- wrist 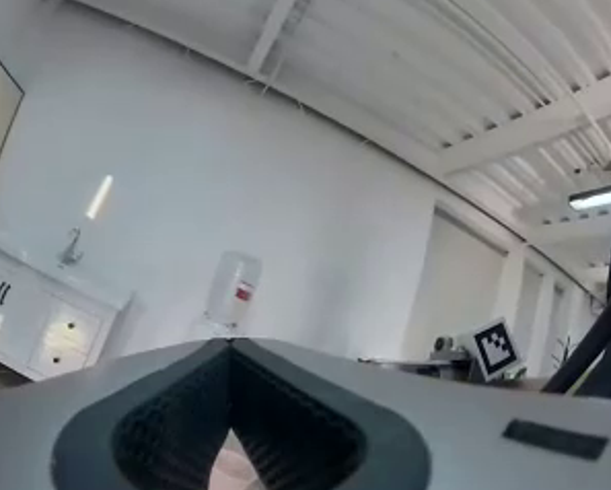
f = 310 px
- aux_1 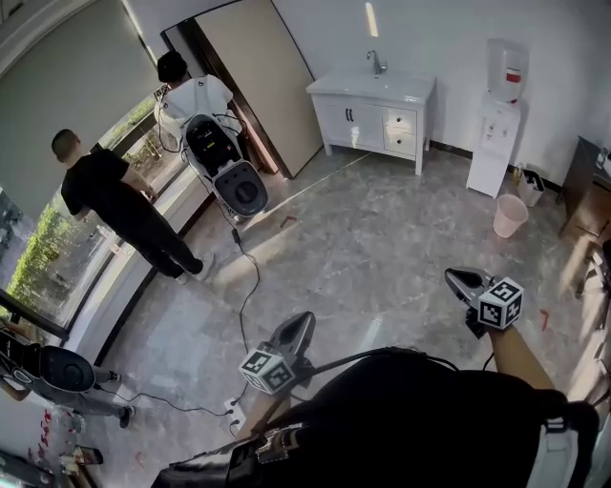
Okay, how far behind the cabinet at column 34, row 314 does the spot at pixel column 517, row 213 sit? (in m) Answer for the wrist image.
by 2.27m
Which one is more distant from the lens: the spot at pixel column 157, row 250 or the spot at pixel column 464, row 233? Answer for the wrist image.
The spot at pixel column 464, row 233 is farther.
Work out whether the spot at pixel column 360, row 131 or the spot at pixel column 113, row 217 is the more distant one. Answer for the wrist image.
The more distant is the spot at pixel column 360, row 131.
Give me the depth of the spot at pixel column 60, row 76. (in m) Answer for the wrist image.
Close to 1.73m.
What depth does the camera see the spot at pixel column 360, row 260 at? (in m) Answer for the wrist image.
That's 2.79m.
